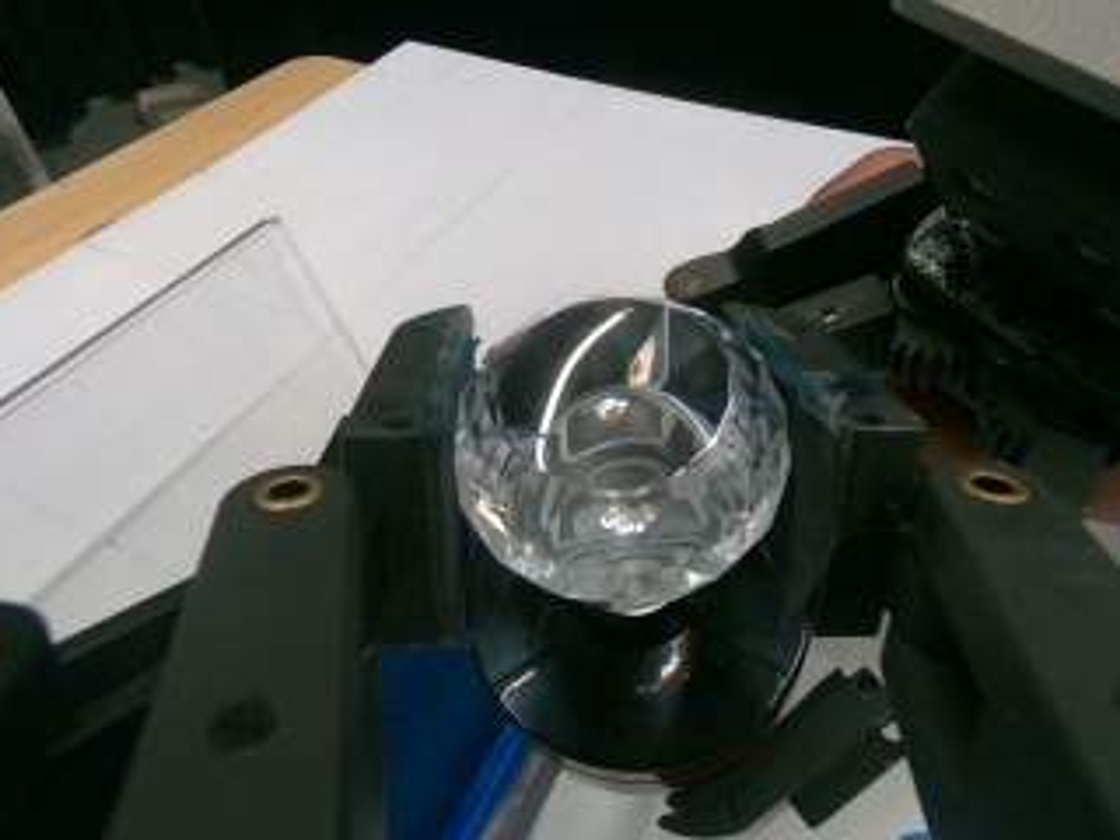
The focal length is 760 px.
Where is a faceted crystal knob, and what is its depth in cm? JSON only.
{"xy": [621, 449], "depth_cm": 9.4}
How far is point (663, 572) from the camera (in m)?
0.09
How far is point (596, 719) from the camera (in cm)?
10.0
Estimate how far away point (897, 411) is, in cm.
8.4
